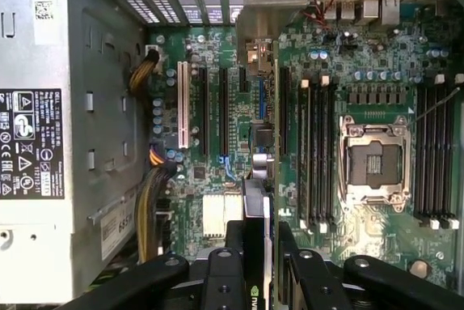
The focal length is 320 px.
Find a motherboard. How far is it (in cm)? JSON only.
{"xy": [369, 157], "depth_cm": 33.1}
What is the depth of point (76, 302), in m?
0.084
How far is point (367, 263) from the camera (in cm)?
10.6
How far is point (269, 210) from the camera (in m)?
0.147
